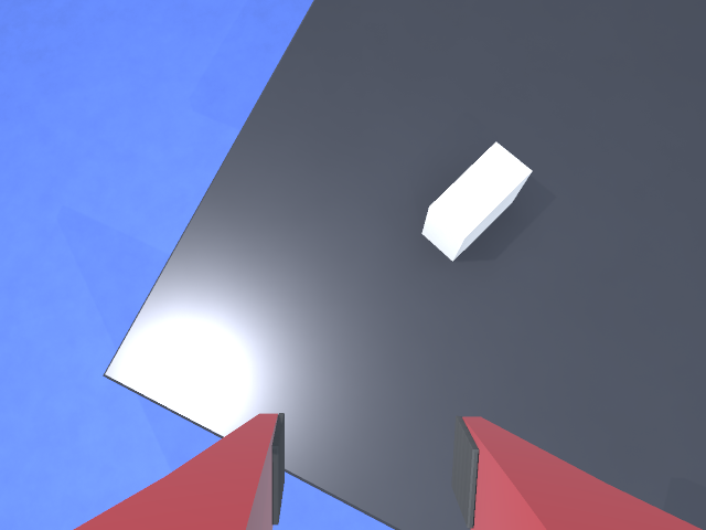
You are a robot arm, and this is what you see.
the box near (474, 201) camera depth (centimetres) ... 34.8
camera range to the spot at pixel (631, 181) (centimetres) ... 40.5
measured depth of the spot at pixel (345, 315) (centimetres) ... 38.5
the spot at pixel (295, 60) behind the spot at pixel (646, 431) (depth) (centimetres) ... 8.3
